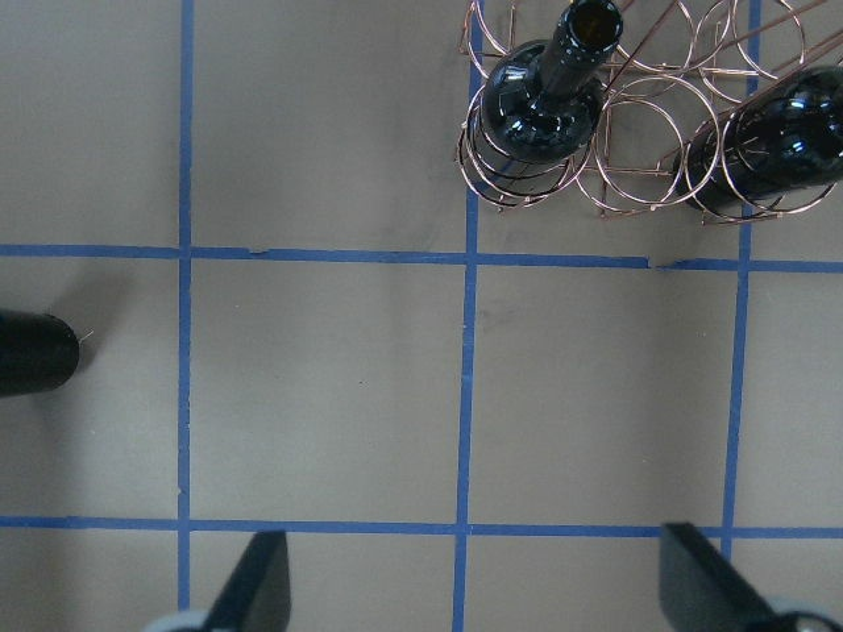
TCP correction for the wine at column 536, row 115 (millimetres; use signs: + is right and down): 51, -154
gripper approach offset of the wine at column 536, row 115 (millimetres): 199
